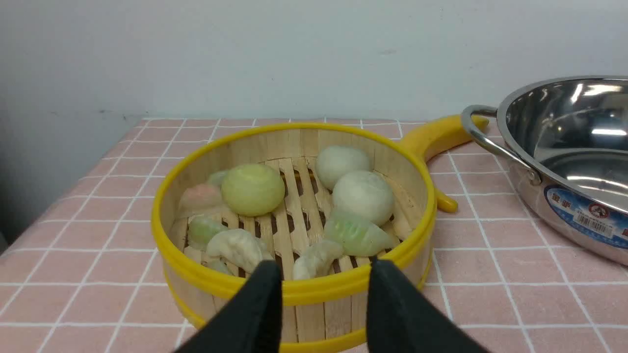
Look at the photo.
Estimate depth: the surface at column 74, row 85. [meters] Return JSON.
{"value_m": 0.592}
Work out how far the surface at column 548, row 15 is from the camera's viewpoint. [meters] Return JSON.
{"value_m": 0.496}
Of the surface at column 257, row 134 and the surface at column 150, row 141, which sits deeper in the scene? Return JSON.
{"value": "surface at column 150, row 141"}
